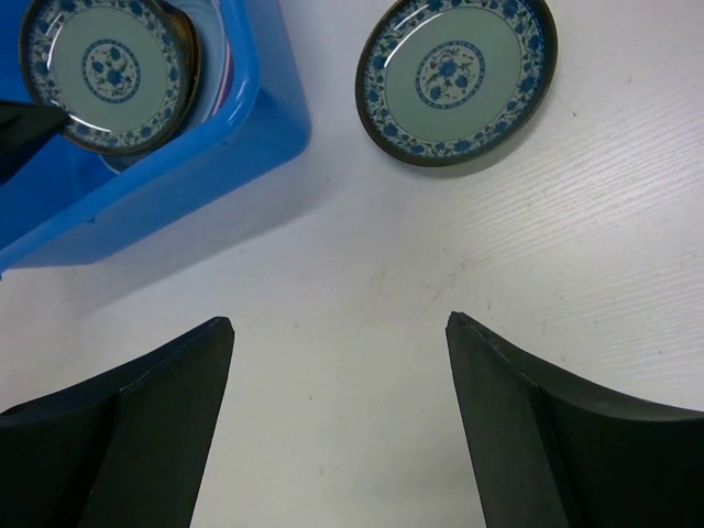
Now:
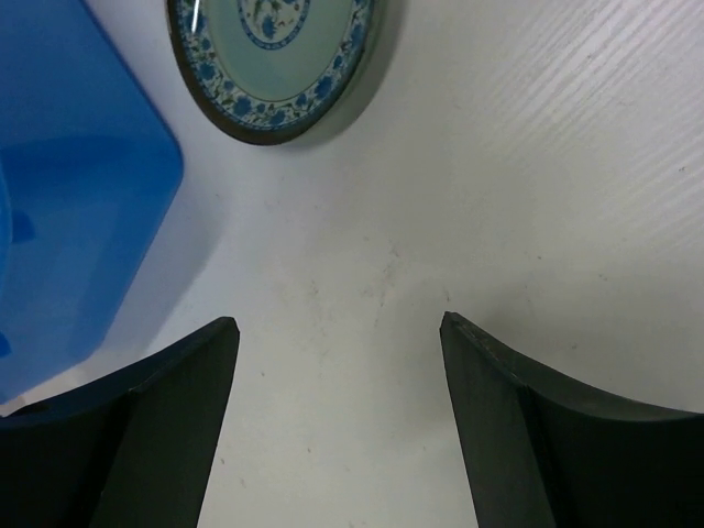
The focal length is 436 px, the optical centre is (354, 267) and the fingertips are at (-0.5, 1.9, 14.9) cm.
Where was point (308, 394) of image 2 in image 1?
[335, 351]
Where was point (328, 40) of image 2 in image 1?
[476, 120]
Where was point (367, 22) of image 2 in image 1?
[513, 123]
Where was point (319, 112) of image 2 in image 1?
[455, 159]
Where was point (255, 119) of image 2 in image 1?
[399, 142]
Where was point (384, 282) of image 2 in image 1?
[445, 283]
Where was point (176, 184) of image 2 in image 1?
[294, 155]
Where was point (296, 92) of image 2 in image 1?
[437, 140]
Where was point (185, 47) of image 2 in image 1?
[365, 74]
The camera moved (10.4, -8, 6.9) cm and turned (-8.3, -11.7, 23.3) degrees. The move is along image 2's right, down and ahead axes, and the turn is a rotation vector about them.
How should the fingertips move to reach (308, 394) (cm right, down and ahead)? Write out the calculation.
In image 1: (335, 351)
Lens distortion: small
With the camera's turn undone = (335, 351) rotated by (8.3, 11.7, -23.3) degrees = (444, 272)
Parallax in x = 444 − 308 = 136 px
Pixels from centre = 444 − 354 = 90 px
Depth = (focal length × move right − pixels from centre × move ahead) / parallax = (436 × 10.4 − 90 × 6.9) / 136 = (4534.4 − 621) / 136 = 3913.4 / 136 = 28.8 cm
Right of the camera = (x − centre x) × depth / focal length = (308 − 354) × 28.8 / 436 = -3.0 cm
Down from the camera = (y − centre y) × depth / focal length = (394 − 267) × 28.8 / 436 = 8.4 cm
From the fingertips = (right, down, depth) − fingertips = (-3.0, 8.4, 28.8) − (-0.5, 1.9, 14.9) = (-2.5, 6.5, 13.9) cm
Between the fingers? no
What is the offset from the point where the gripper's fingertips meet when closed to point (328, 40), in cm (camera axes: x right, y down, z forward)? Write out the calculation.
In image 1: (476, 120)
Lens distortion: small
With the camera's turn undone = (476, 120) rotated by (8.3, 11.7, -23.3) degrees = (495, -29)
Parallax in x = 495 − 328 = 167 px
Pixels from centre = 495 − 354 = 141 px
Depth = (focal length × move right − pixels from centre × move ahead) / parallax = (436 × 10.4 − 141 × 6.9) / 167 = (4534.4 − 972.9) / 167 = 3561.5 / 167 = 21.3 cm
Right of the camera = (x − centre x) × depth / focal length = (328 − 354) × 21.3 / 436 = -1.3 cm
Down from the camera = (y − centre y) × depth / focal length = (40 − 267) × 21.3 / 436 = -11.1 cm
From the fingertips = (right, down, depth) − fingertips = (-1.3, -11.1, 21.3) − (-0.5, 1.9, 14.9) = (-0.8, -13.0, 6.4) cm
Between the fingers? no
